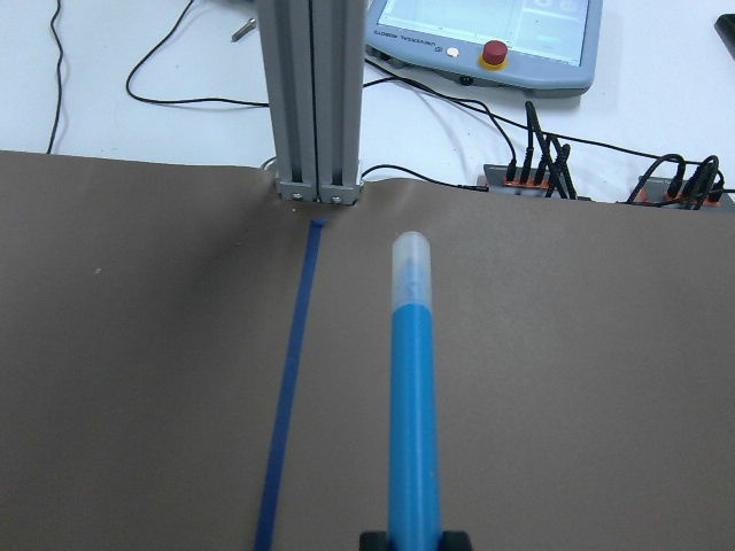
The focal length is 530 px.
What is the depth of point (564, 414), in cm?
37.0
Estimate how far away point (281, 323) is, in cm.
39.4
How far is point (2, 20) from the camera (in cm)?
70.5
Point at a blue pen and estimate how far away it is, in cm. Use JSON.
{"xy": [415, 515], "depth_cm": 14.7}
